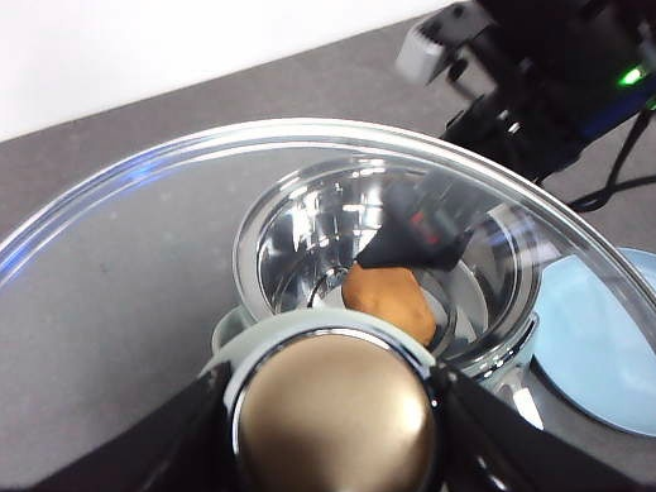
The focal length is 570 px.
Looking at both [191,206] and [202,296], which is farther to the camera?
[191,206]

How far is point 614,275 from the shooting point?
0.181 metres

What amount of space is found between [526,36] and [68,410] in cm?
48.4

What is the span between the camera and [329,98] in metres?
0.827

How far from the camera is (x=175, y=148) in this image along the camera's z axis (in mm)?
200

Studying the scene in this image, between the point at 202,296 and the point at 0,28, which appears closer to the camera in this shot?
the point at 202,296

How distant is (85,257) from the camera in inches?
25.26

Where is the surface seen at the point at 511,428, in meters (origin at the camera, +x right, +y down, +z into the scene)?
(0.031, 0.030, 0.095)

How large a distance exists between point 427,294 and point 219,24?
54.4 centimetres

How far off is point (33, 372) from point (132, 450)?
1.763 feet

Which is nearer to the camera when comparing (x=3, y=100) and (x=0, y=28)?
(x=0, y=28)

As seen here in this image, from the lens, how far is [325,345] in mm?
109

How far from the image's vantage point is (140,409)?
1.715 ft

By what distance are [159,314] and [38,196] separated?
0.884ft

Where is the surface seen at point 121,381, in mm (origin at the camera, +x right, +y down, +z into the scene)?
(-195, 128, 542)

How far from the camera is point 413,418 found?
0.338ft

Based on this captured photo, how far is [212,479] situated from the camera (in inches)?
4.25
